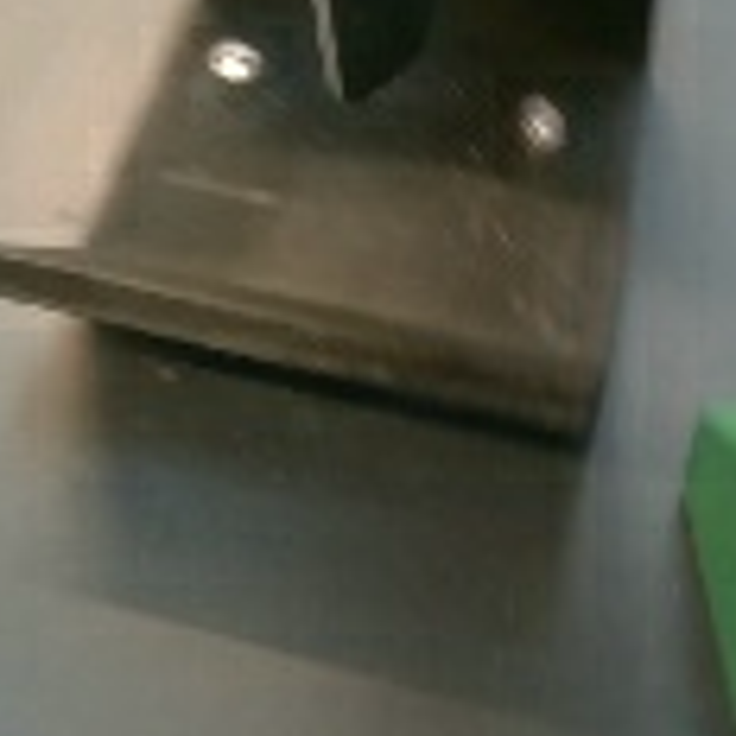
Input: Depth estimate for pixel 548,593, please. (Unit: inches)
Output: 7.4 inches
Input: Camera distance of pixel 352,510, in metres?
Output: 0.203 metres
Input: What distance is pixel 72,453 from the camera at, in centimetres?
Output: 21.9 centimetres
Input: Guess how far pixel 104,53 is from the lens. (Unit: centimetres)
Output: 27.5 centimetres
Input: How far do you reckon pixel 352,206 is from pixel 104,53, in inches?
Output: 3.4 inches
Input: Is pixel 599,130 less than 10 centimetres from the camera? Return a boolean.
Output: false
